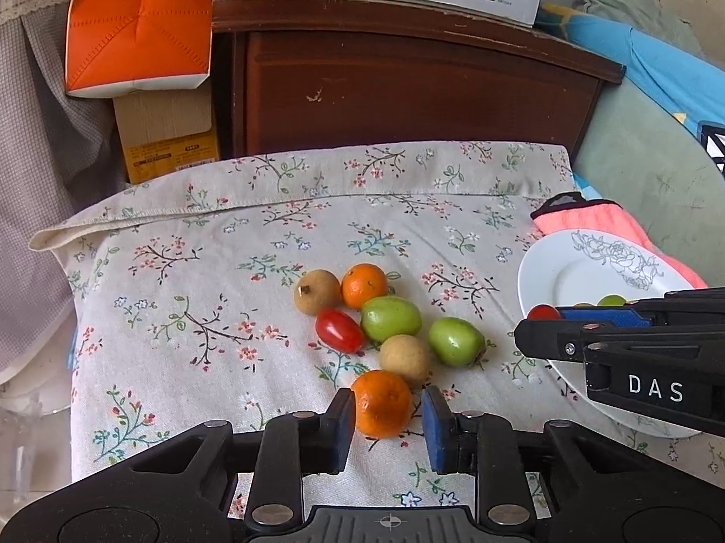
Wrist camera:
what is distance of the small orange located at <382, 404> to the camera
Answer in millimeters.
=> 185 mm from the camera.
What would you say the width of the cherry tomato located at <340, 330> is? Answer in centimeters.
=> Close to 2.1 cm.
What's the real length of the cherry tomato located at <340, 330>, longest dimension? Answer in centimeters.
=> Estimated 3.1 cm.
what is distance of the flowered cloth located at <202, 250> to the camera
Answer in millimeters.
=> About 281 mm.
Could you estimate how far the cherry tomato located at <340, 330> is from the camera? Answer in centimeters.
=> Around 22.8 cm.
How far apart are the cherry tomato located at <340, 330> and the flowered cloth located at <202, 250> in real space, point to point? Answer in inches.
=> They're about 5.4 in apart.
